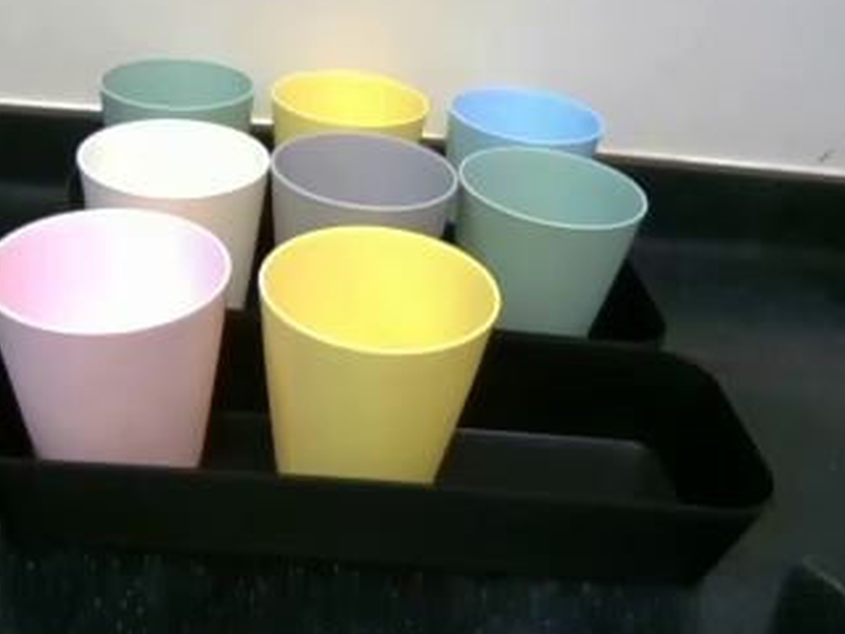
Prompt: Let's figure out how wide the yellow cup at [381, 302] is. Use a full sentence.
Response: To grasp the yellow cup at [381, 302], the gripper must open about 62mm.

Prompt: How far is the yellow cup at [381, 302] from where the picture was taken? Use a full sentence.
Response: In this image, the depth of the yellow cup at [381, 302] is roughly 294mm.

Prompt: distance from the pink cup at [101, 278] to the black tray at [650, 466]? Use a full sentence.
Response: The segment joining the pink cup at [101, 278] and the black tray at [650, 466] has a length of 217mm.

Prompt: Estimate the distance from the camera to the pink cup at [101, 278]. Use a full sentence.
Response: In this image, the depth of the pink cup at [101, 278] is roughly 294mm.

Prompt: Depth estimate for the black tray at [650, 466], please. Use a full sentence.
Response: The range from the camera to the black tray at [650, 466] is 329mm.

